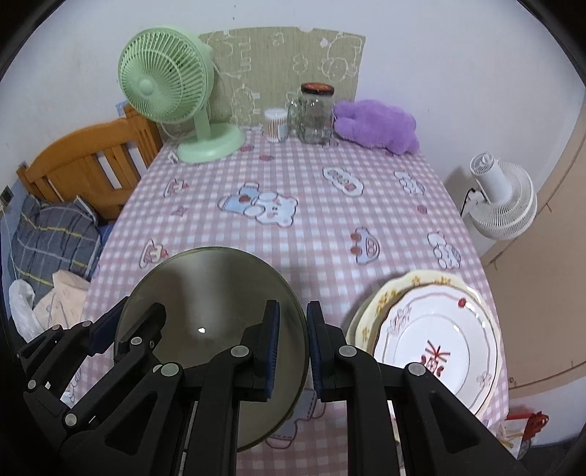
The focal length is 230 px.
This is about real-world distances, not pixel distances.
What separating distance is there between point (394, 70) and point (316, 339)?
2.070ft

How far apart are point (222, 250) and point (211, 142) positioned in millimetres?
421

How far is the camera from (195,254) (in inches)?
5.63

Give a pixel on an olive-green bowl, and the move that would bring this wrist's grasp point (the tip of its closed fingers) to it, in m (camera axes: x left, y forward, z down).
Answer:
(209, 289), offset (0.060, 0.023, -0.009)

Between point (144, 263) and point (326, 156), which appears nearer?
point (144, 263)

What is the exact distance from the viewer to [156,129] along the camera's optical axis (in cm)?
51.0

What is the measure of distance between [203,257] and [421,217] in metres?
0.389

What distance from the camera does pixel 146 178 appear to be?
0.417 metres

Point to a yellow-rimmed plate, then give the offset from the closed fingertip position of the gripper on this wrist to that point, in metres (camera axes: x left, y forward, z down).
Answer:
(410, 282), offset (-0.144, 0.117, 0.002)

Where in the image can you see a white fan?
(502, 198)

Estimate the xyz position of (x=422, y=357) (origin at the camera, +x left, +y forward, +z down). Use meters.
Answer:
(-0.151, 0.206, 0.122)

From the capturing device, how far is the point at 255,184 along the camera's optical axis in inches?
15.87

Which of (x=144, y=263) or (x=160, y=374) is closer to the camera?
(x=160, y=374)

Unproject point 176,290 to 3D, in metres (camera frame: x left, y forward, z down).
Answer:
(0.083, 0.146, 0.028)

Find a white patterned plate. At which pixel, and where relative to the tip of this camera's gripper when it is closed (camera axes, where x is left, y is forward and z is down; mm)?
(440, 341), offset (-179, 85, 73)

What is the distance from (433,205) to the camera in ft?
1.303

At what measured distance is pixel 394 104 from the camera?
0.474 m

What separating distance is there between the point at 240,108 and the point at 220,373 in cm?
61.4

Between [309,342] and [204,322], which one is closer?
[309,342]

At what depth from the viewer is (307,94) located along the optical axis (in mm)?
387

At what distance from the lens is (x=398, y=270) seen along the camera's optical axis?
1.020 ft
